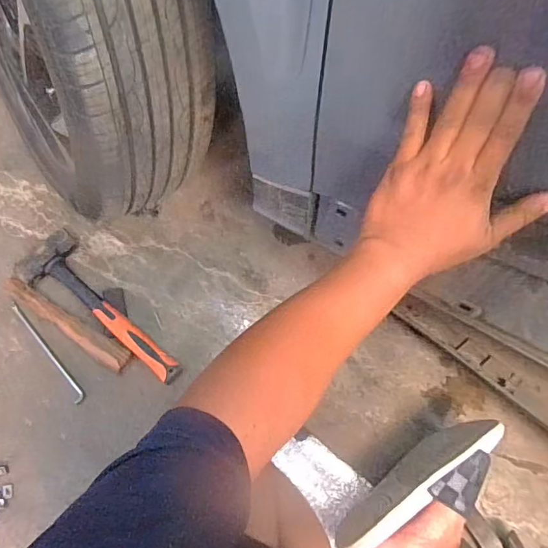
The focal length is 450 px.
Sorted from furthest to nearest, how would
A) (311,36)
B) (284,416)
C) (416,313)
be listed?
1. (416,313)
2. (311,36)
3. (284,416)

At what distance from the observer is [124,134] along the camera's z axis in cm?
59.3

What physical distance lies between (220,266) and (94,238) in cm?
27.4

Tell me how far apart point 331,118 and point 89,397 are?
58.3 centimetres

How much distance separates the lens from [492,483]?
0.790m

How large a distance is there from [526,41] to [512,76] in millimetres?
24

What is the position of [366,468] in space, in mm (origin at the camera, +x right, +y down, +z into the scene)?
(143, 326, 771)

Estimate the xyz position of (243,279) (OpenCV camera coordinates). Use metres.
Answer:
(-0.070, 0.016, 0.905)

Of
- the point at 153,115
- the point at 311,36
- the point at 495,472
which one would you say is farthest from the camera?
the point at 495,472

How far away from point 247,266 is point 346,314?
0.534 m

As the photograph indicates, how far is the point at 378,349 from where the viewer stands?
0.859 meters

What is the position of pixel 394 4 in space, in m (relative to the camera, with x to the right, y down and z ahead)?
(0.089, -0.215, 0.418)

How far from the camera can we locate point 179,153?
2.271 ft

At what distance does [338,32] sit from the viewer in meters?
0.454

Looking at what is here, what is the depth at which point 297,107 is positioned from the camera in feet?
1.756

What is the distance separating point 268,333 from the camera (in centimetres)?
38.5

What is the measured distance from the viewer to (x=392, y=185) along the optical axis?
1.530 feet

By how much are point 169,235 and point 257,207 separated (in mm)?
303

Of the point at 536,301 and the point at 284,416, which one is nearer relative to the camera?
the point at 284,416

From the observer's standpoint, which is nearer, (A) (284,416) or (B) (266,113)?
(A) (284,416)

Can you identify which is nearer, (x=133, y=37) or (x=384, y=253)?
(x=384, y=253)

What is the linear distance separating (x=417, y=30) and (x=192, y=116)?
1.061 feet

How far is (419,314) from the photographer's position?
90.0 centimetres
